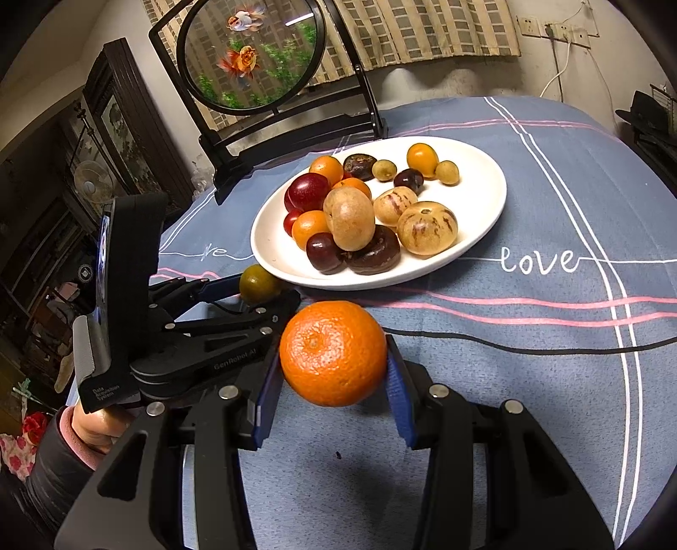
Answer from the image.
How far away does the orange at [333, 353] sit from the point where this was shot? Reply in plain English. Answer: In camera coordinates, the orange at [333, 353] has a depth of 97 mm.
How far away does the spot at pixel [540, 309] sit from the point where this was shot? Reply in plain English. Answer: In camera coordinates, the spot at pixel [540, 309] has a depth of 125 mm.
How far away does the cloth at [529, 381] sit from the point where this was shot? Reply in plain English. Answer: In camera coordinates, the cloth at [529, 381] has a depth of 103 mm.
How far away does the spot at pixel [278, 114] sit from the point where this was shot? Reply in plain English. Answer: In camera coordinates, the spot at pixel [278, 114] has a depth of 399 mm.
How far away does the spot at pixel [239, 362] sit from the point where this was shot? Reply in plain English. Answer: In camera coordinates, the spot at pixel [239, 362] has a depth of 122 mm.
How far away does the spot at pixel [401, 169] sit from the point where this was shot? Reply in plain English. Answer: In camera coordinates, the spot at pixel [401, 169] has a depth of 287 mm.
